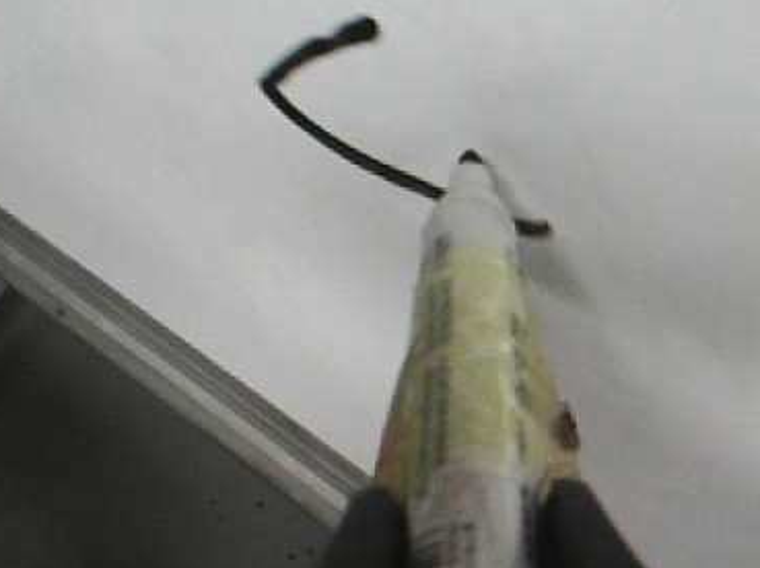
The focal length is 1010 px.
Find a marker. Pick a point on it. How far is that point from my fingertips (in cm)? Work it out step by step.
Where the fingertips would meet: pixel (479, 565), depth ≈ 11.7 cm
Marker: pixel (476, 435), depth ≈ 11.4 cm
Ahead = object depth - fingertip depth = 11.4 - 11.7 = -0.3 cm
Right of the fingertips ≈ 0.0 cm
Down from the fingertips ≈ -1.6 cm
Distance = sqrt(ahead^2 + right^2 + down^2) = sqrt((-0.3)^2 + 0.0^2 + (-1.6)^2) = 1.6 cm
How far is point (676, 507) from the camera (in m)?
0.194
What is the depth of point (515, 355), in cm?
13.0
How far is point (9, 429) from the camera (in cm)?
117.1
